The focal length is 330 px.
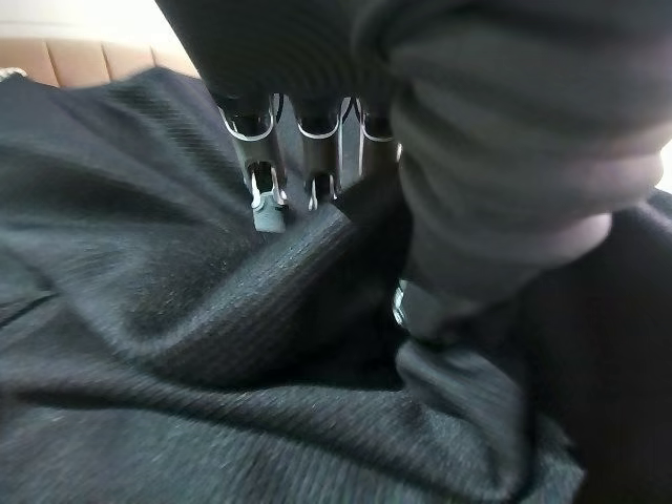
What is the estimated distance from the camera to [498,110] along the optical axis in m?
0.049

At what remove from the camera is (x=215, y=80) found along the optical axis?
0.071 m

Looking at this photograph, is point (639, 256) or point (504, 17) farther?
point (639, 256)

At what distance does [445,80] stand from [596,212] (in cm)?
4.8

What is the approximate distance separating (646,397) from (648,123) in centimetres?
5.9

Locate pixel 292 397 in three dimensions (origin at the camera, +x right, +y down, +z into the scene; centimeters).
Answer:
(-1.0, 2.5, 6.5)

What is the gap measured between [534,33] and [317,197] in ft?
0.288

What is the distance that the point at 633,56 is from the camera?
0.036 m

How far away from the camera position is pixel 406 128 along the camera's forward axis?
6.4 centimetres

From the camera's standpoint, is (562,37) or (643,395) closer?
(562,37)

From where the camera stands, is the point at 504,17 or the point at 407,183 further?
the point at 407,183

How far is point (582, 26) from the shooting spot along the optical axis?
37 mm

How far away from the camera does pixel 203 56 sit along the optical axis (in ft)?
0.208

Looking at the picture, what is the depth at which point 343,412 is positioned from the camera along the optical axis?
0.212ft

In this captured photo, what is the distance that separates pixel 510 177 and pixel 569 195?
0.062ft

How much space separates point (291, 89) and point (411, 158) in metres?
0.030

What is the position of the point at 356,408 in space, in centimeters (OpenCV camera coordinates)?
(0.3, 2.8, 6.6)

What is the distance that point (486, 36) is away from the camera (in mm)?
39

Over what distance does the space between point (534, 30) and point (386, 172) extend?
0.041 metres

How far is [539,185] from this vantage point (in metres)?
0.062

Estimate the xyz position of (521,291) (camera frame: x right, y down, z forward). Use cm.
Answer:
(3.9, 0.5, 7.1)
